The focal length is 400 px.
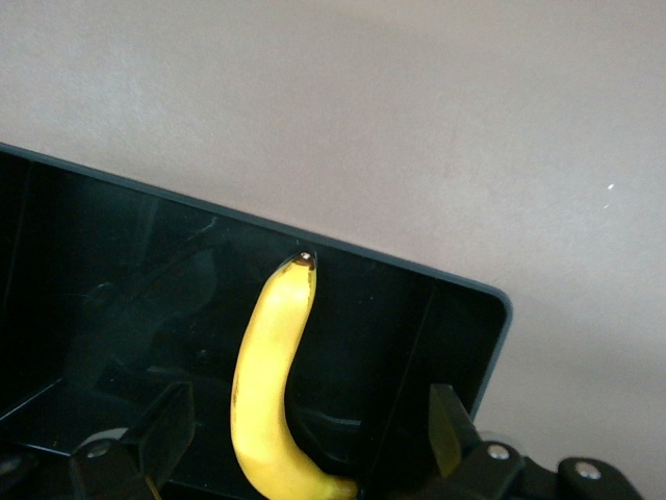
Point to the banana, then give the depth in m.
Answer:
(264, 385), 0.258 m

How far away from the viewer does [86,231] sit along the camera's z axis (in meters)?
0.287

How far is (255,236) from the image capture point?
28.9cm

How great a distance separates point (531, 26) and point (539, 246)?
152 millimetres

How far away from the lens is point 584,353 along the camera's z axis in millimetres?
308

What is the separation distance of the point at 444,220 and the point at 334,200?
3.18 inches

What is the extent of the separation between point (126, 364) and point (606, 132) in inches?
15.27

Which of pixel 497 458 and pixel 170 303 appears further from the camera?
pixel 170 303

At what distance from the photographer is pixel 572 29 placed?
27.4 centimetres

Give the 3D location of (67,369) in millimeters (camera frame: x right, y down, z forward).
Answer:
(-202, 86, 300)

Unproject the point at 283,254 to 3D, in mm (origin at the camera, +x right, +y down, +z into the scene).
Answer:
(-38, 0, 291)

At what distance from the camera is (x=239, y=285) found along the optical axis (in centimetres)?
29.3

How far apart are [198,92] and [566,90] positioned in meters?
0.256

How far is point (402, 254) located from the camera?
0.293 meters

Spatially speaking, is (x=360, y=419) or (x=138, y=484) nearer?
(x=138, y=484)

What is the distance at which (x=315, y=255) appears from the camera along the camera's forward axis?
11.46 inches

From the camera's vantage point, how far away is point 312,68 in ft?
0.898
